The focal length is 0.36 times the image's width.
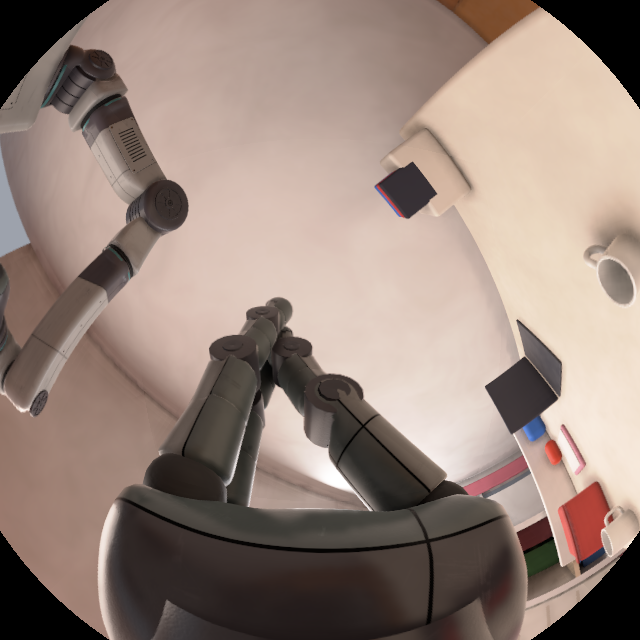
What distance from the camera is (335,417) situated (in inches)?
2.54

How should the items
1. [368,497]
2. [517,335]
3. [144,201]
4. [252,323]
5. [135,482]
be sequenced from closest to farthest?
[368,497], [252,323], [144,201], [517,335], [135,482]

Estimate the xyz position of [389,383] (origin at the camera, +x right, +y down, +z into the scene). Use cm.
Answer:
(32.2, 29.5, 101.1)

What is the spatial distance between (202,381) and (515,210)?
0.524 metres

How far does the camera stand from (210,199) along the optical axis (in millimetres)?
673

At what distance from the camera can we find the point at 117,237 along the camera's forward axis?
0.239 metres

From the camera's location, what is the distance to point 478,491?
4.581ft

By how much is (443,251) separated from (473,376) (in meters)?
0.684

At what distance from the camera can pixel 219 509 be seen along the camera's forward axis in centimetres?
2.7

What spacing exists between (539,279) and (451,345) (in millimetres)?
583

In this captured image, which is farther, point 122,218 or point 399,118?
point 122,218

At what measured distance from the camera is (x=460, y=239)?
26.74 inches

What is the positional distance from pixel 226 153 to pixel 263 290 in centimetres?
52.3

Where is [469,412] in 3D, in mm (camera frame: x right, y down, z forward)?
(899, 556, 1109)

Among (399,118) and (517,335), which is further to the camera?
(517,335)

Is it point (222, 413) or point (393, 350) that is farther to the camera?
point (393, 350)

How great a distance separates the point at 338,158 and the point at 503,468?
266.4cm

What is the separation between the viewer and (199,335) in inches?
37.72

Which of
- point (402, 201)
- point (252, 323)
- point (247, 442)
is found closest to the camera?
point (247, 442)

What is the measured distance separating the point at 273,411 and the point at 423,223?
1.127 metres

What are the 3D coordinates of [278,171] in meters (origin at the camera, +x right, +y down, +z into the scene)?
(-0.133, -0.475, 0.625)

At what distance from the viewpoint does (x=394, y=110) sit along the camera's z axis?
491mm

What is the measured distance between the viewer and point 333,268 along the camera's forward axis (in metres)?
0.775
